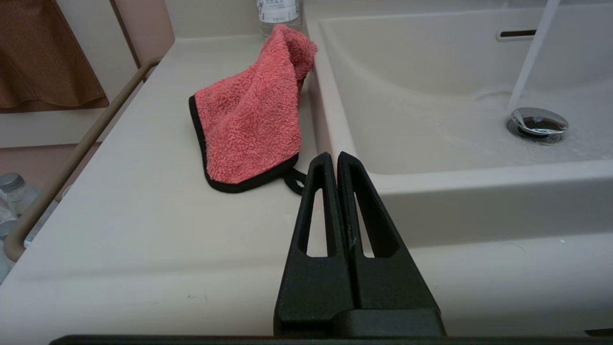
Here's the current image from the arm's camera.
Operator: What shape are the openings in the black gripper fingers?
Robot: Long, narrow and tapered
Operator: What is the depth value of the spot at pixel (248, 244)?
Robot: 218 millimeters
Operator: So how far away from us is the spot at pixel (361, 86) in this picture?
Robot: 456 millimeters
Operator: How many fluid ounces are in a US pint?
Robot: There are 16 US fluid ounces in a US pint.
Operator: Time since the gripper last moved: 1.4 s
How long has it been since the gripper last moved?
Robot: 1.4 seconds
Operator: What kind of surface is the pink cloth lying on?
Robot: A smooth, off-white counter
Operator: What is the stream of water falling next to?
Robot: The water is falling next to the metal drain in the basin.
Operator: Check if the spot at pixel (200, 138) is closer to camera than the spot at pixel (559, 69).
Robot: yes
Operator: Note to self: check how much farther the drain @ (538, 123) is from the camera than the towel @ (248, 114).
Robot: 154 millimeters
